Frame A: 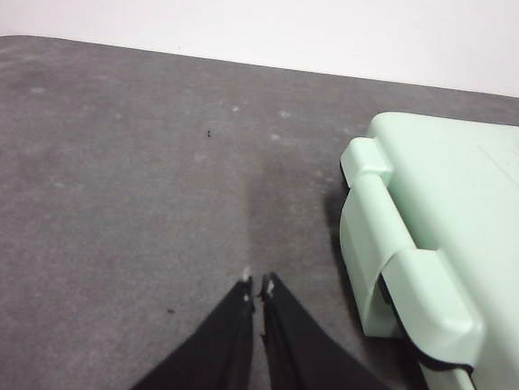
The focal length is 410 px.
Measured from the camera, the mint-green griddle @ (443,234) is 21.4 cm away.
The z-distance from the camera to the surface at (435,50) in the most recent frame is 68.3 cm.
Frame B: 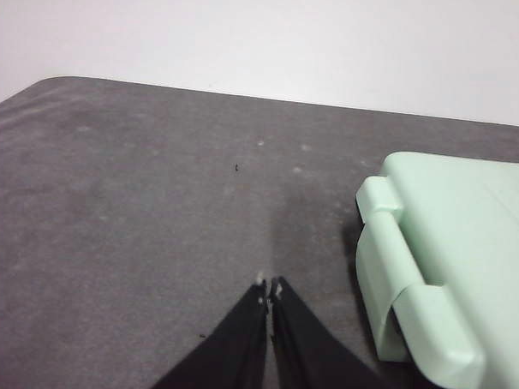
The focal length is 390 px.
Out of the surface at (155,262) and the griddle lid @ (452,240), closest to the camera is the griddle lid @ (452,240).
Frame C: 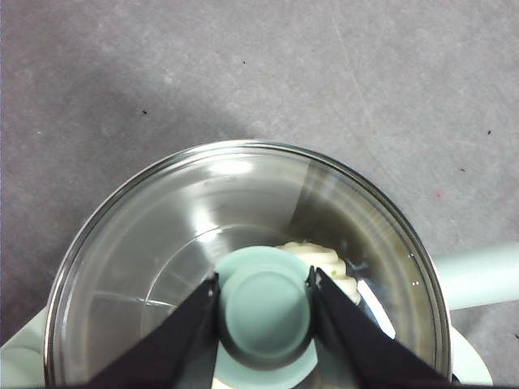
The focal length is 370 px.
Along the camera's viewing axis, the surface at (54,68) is 32.5 cm out.
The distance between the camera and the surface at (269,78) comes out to 34.9 cm.
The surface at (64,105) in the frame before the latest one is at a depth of 58.4 cm.
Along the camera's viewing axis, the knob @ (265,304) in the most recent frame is 10.7 cm out.
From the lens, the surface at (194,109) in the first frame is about 50.5 cm away.
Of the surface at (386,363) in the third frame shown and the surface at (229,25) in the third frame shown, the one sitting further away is the surface at (229,25) in the third frame shown.
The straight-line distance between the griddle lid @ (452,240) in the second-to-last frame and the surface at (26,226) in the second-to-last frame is 34.0 cm.
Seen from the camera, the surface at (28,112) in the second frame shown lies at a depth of 55.2 cm.
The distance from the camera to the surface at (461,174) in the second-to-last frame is 32.0 cm.
